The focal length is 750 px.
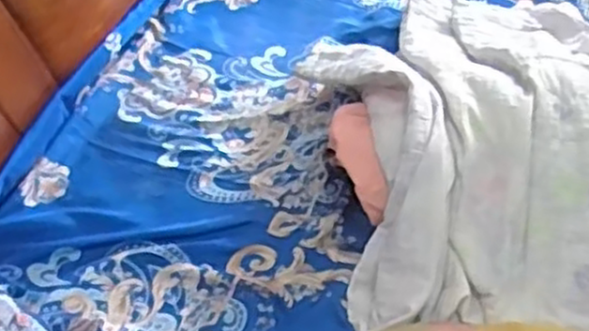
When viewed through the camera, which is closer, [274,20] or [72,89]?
[72,89]

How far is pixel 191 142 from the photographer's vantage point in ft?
4.41

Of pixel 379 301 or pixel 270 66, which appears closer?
pixel 379 301

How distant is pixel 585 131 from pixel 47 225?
83.5 centimetres

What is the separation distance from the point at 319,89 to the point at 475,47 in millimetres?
293

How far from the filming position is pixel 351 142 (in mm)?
1138

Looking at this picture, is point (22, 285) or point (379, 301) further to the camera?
point (22, 285)

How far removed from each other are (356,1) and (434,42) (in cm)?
28.8

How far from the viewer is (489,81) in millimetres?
1127

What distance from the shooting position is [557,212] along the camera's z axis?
101.3 cm

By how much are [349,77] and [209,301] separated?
0.42 meters

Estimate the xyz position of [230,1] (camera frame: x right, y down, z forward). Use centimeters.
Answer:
(-13.3, -34.5, 160.2)

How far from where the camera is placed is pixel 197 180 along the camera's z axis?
128.4cm

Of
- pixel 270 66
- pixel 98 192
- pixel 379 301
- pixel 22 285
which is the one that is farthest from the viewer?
pixel 270 66

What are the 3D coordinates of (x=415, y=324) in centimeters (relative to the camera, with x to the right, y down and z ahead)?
(15.8, 20.8, 97.5)

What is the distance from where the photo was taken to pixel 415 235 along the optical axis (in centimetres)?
102.8

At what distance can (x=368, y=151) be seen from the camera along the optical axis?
111.4cm

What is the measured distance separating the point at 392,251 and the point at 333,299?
0.12 m

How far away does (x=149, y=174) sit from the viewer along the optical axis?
1.30 metres

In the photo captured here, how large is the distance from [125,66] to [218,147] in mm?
292

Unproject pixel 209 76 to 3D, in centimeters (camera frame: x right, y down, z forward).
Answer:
(-15.9, -16.9, 145.0)

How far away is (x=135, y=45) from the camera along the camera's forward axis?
1514 millimetres

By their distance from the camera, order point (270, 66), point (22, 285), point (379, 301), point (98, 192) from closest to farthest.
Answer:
1. point (379, 301)
2. point (22, 285)
3. point (98, 192)
4. point (270, 66)
